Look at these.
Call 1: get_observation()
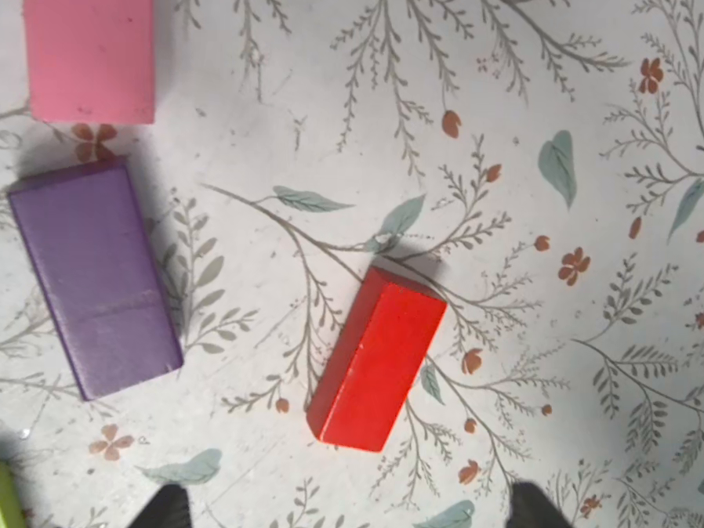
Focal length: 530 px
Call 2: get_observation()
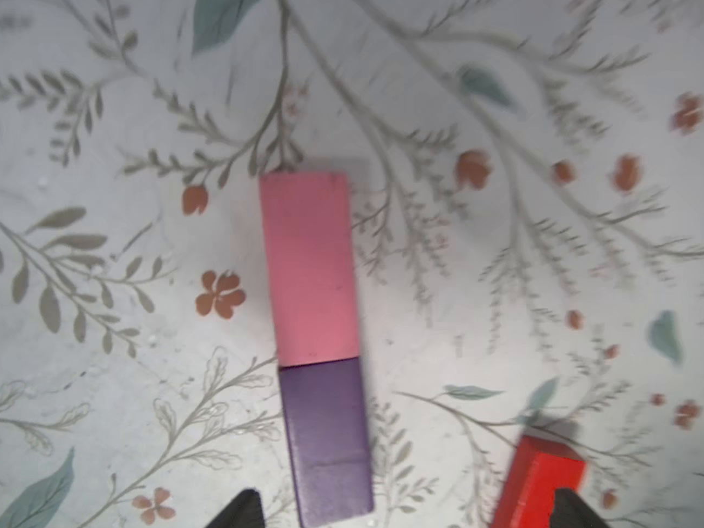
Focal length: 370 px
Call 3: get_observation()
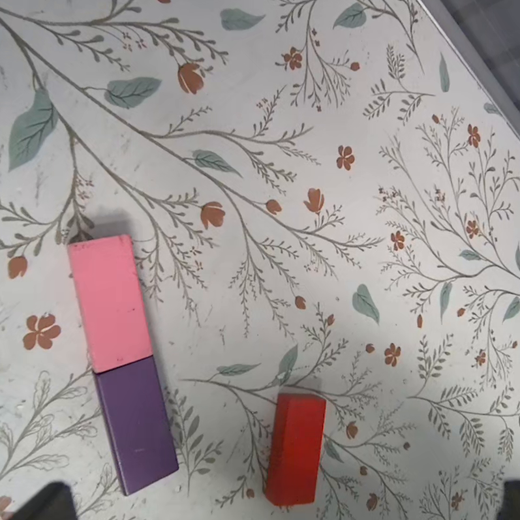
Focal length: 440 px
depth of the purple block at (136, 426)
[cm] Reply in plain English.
The purple block at (136, 426) has a depth from the camera of 21.9 centimetres.
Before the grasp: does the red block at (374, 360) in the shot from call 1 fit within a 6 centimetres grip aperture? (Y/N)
Y
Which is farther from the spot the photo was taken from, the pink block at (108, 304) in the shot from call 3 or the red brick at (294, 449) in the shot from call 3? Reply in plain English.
Of the pink block at (108, 304) in the shot from call 3 and the red brick at (294, 449) in the shot from call 3, the one farther from the camera is the red brick.
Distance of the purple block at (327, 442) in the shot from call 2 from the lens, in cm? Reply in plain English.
Measured from the camera, the purple block at (327, 442) in the shot from call 2 is 13.3 centimetres away.
